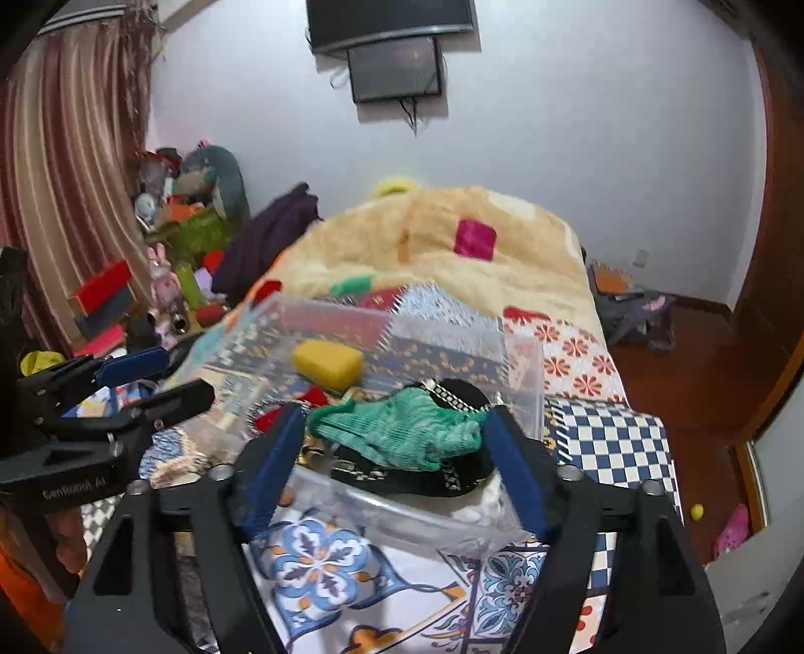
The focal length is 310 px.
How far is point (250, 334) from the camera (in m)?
0.270
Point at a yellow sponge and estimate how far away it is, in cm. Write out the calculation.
Pixel: (330, 364)
Endpoints: (319, 385), (334, 342)
Span in the image = √((334 - 319)² + (385 - 342)²) = 46 px
Physical span ≈ 4.4 cm
Distance = focal length × physical span / span in the image = 310 × 4.4 / 46 = 29.7 cm
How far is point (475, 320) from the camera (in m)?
0.449
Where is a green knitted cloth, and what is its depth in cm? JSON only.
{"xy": [403, 430], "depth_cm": 16.2}
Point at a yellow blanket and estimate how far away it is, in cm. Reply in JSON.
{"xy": [395, 239], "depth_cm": 64.4}
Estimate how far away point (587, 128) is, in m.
0.943
